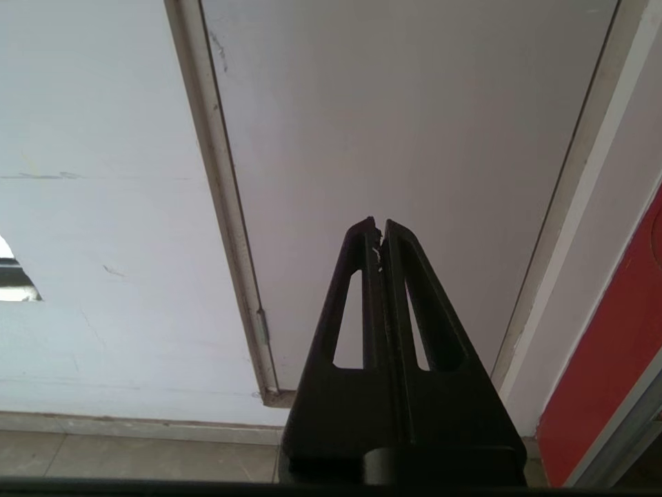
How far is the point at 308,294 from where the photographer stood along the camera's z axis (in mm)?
867

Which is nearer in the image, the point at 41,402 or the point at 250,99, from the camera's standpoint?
the point at 250,99

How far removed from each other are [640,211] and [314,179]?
48.5 cm

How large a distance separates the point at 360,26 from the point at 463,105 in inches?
6.79

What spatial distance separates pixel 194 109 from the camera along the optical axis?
620 millimetres

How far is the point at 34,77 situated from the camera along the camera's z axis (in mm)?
607

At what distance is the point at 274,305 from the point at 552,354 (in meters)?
0.555

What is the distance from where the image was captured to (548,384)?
922mm

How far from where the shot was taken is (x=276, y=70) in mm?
599

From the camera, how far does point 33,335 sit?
3.230ft

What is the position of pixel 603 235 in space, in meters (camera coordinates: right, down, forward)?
(0.418, -0.021, 0.676)

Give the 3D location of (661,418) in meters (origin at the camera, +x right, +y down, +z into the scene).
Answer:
(0.495, 0.255, 0.654)

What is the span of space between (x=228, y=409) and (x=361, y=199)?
2.267 ft

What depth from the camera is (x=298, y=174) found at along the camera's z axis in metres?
0.698

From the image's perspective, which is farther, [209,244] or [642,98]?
[209,244]

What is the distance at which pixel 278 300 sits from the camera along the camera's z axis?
886mm

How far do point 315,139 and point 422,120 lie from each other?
0.155 m

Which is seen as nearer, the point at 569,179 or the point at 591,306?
the point at 569,179

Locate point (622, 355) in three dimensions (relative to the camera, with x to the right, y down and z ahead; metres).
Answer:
(0.454, 0.166, 0.683)

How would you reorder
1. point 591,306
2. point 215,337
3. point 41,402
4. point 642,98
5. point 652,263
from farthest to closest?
1. point 41,402
2. point 215,337
3. point 591,306
4. point 652,263
5. point 642,98

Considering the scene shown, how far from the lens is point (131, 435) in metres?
1.208

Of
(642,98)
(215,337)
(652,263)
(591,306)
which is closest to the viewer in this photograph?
(642,98)

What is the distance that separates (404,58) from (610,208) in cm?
37.3
